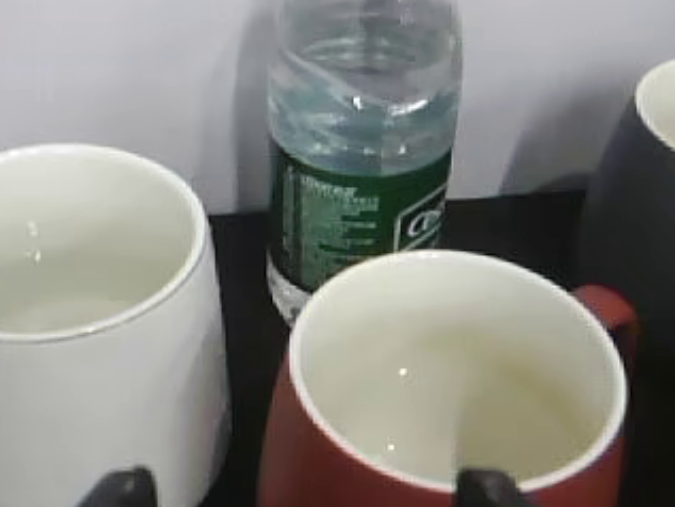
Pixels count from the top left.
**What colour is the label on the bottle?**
The bottle's label is mostly dark green.

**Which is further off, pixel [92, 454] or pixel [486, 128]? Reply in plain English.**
My answer is pixel [486, 128].

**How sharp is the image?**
Somewhat soft and blurry

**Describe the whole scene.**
Three cups, one white, one red and one dark, stand on a black surface in front of a pale wall. A clear plastic bottle with a label stands behind them. Two dark gripper tips show at the bottom edge of the view.

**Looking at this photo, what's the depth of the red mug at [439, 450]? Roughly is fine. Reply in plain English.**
It's about 27 cm away.

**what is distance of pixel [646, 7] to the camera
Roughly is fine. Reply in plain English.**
That's 38 cm.

